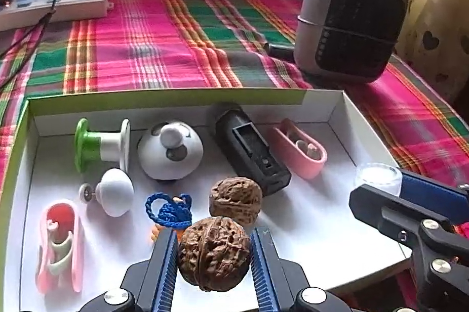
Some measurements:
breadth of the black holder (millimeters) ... 27
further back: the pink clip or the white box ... white box
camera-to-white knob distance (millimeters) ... 157
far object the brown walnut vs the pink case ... pink case
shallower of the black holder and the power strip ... black holder
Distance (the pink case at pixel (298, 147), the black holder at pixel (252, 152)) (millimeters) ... 44
